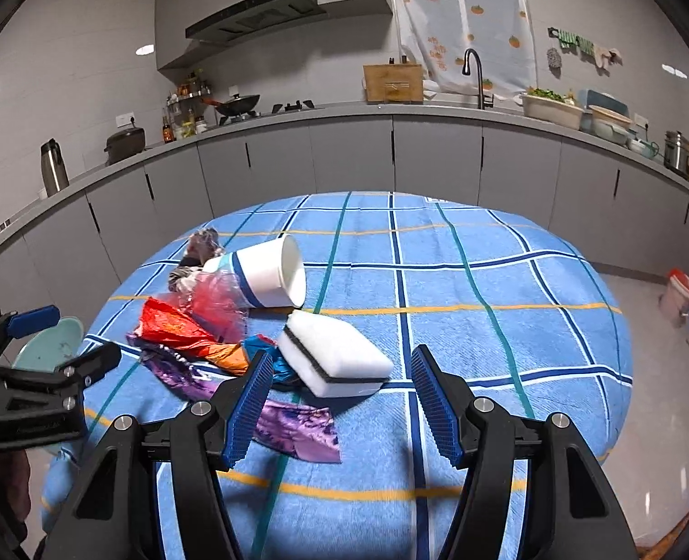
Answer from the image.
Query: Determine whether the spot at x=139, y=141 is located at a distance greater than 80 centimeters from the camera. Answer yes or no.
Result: Yes
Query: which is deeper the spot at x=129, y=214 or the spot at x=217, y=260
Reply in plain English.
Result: The spot at x=129, y=214 is the farther one.
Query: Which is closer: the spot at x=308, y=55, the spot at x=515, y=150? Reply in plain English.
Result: Pretty sure it's the spot at x=515, y=150.
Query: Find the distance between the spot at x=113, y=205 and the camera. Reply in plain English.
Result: The depth is 103.7 centimeters.
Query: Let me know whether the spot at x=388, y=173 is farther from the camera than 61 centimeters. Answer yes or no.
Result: Yes
